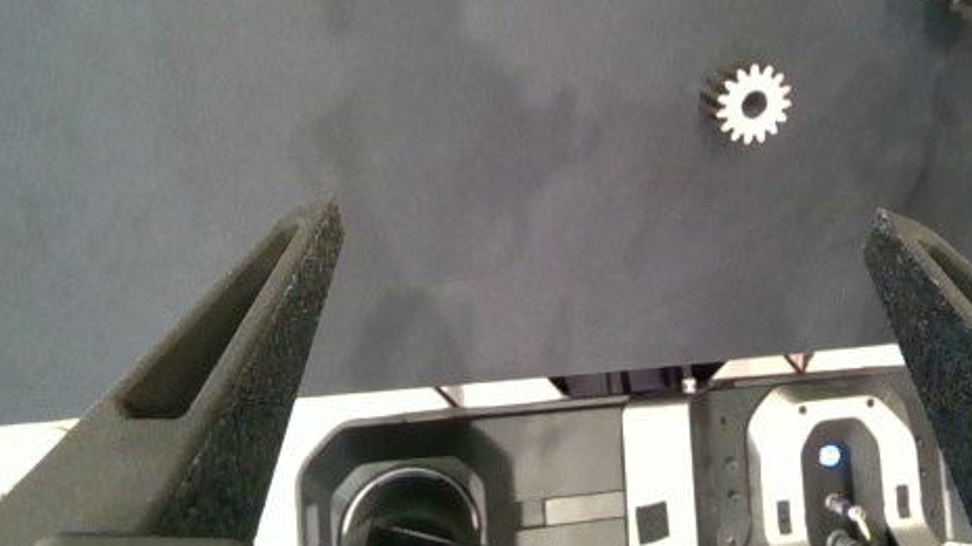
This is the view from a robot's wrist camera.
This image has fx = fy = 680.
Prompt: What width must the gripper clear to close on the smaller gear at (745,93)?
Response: 4.4 centimetres

